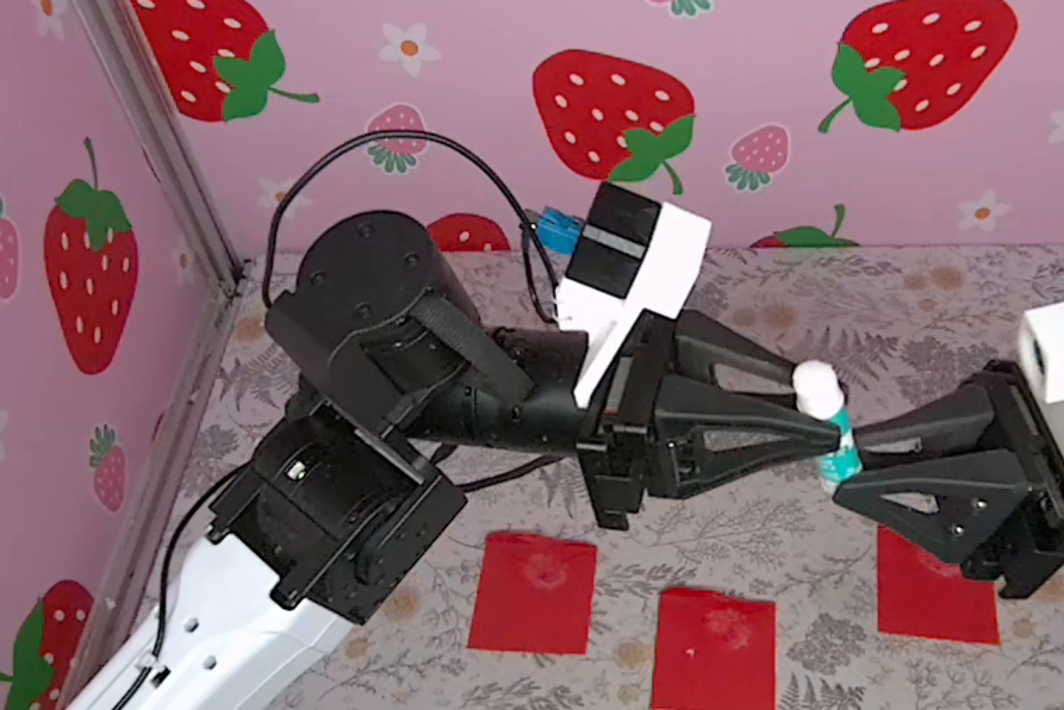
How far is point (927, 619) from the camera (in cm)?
95.0
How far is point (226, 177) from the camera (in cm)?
117.2
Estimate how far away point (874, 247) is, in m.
1.258
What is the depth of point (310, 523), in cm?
42.9
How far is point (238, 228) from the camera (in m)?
1.234
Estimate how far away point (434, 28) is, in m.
1.035
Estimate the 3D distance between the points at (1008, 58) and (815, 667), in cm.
65.0
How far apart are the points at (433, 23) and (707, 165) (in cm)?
34.1
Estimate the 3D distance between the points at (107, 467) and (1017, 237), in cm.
105.3
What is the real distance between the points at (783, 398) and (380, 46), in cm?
78.0
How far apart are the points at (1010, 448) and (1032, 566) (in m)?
0.058
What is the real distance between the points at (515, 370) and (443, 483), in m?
0.058
